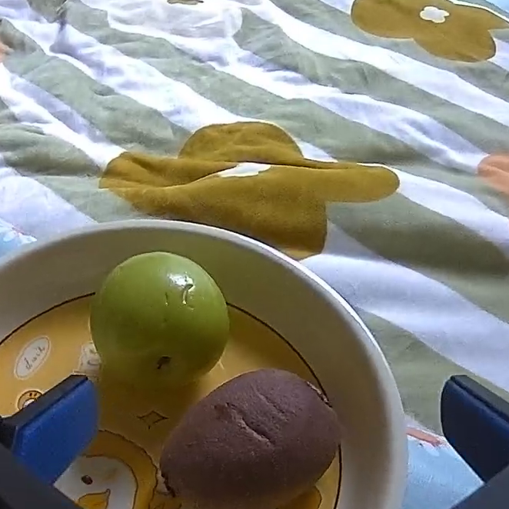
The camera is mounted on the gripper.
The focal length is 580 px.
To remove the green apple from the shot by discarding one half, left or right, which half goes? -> left
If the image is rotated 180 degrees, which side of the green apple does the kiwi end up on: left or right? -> left
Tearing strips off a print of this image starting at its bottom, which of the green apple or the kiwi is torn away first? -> the kiwi
